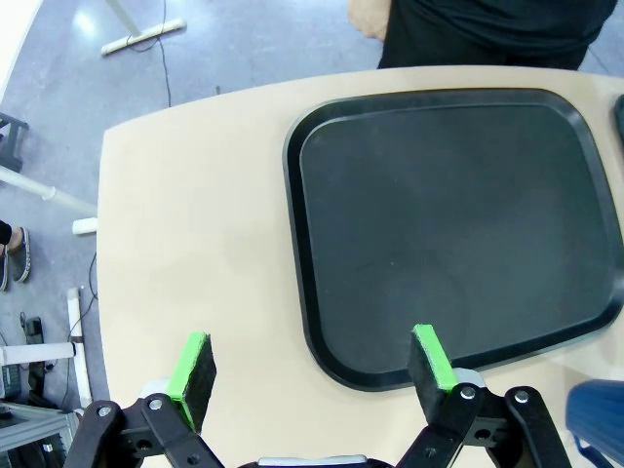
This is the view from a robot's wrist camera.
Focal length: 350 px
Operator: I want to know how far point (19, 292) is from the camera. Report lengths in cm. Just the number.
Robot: 125.8
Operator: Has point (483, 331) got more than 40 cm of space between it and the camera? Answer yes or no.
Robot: No.
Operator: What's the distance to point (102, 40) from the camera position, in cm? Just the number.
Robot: 151.3
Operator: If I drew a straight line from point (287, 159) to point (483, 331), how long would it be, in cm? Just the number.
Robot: 23.5
